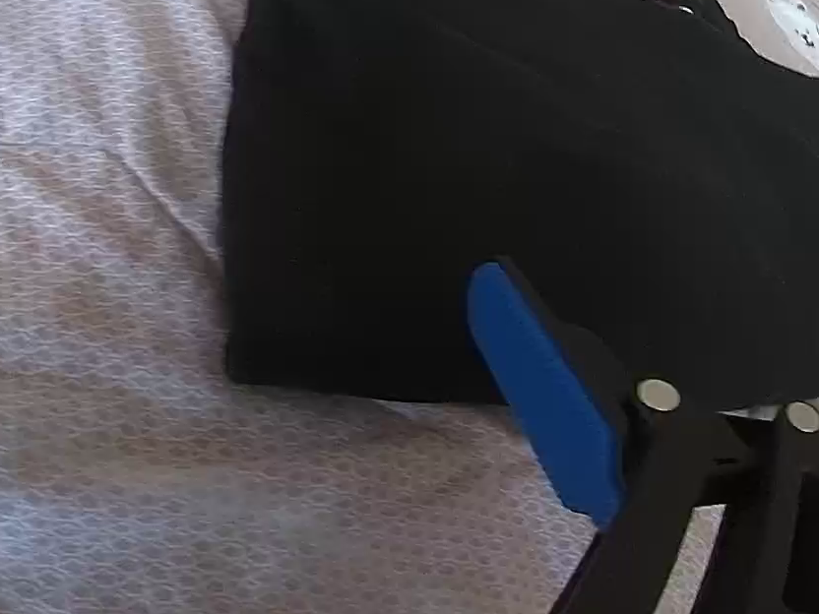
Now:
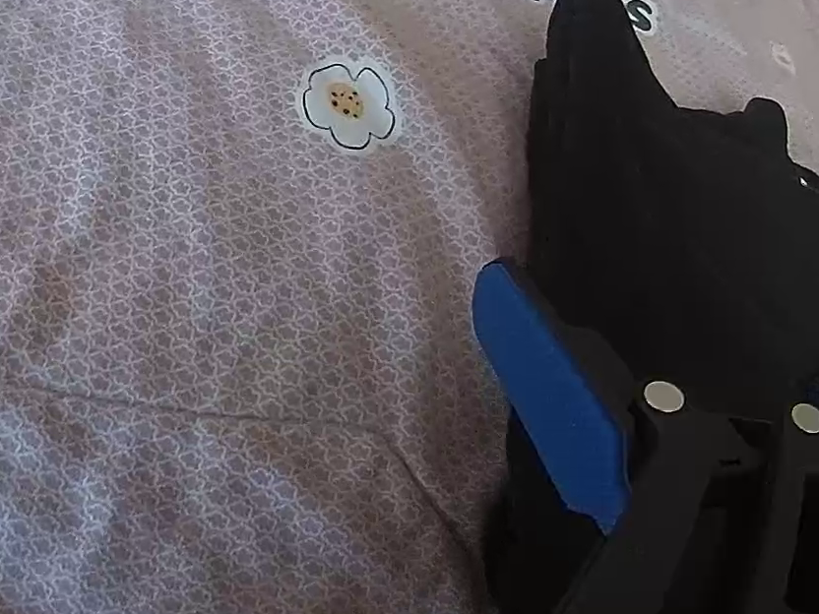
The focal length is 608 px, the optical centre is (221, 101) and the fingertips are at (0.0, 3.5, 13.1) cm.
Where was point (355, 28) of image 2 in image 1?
out of view
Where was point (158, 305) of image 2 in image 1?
out of view
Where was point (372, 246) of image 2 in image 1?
[101, 22]
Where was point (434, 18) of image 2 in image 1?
out of view
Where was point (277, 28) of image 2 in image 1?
out of view
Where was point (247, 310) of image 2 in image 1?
[4, 69]
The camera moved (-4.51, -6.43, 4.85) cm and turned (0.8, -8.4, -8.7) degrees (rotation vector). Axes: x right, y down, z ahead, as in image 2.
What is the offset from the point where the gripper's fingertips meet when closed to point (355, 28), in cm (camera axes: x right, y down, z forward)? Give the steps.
In image 1: out of view, so can't triangulate
Depth ~ 19.0 cm
Right of the camera = (x - centre x) * depth / focal length = (355 - 221) * 19.0 / 608 = 4.2 cm
Down from the camera = (y - centre y) * depth / focal length = (28 - 101) * 19.0 / 608 = -2.3 cm
From the fingertips = (right, down, depth) - fingertips = (4.2, -2.3, 19.0) - (0.0, 3.5, 13.1) = (4.2, -5.8, 5.9) cm
Would closing now pinch that exact spot? no
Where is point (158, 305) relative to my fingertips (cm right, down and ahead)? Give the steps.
In image 1: out of view, so can't triangulate
Depth ~ 13.7 cm
Right of the camera ~ -1.5 cm
Down from the camera ~ 4.8 cm
From the fingertips = (right, down, depth) - fingertips = (-1.5, 4.8, 13.7) - (0.0, 3.5, 13.1) = (-1.5, 1.3, 0.6) cm
Would closing now pinch that exact spot? maybe
